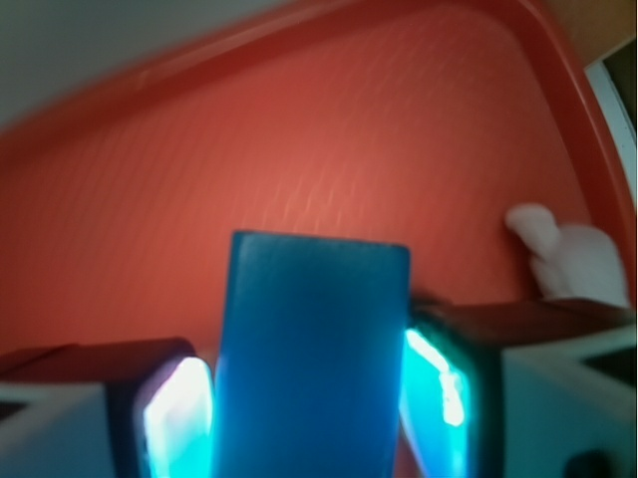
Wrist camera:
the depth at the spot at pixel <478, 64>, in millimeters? That's 148 millimeters.
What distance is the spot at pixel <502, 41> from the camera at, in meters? Estimated at 0.146 meters.
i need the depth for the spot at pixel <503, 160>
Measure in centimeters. 14.8 centimeters, roughly.
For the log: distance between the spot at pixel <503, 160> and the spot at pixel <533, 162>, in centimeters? About 1.5 centimeters.
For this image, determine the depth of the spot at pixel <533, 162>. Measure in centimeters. The camera is 14.7 centimeters from the spot at pixel <533, 162>.
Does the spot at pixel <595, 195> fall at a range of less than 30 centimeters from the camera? yes
